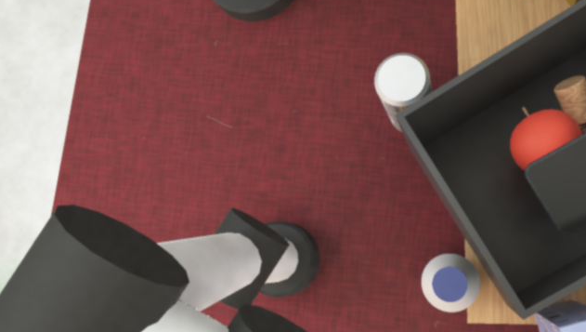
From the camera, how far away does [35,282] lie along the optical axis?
235 mm

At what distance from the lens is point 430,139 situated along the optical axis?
646mm

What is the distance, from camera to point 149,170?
76.1cm

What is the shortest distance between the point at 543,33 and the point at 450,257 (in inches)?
8.45

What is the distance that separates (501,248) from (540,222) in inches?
1.98

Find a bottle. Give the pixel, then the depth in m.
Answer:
[450, 283], 0.492 m

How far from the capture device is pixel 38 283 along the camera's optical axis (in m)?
0.234

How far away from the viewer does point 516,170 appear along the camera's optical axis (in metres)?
0.633

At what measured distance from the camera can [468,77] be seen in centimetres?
49.9

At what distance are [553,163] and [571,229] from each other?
6.3cm

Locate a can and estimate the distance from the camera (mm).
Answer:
[401,83], 551 mm

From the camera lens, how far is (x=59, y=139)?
1.729 meters

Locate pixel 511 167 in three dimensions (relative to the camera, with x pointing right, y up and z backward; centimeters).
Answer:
(24.2, -0.2, -63.5)

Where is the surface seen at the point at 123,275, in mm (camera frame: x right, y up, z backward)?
(-65, -43, -232)

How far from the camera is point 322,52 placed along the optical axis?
2.368 ft
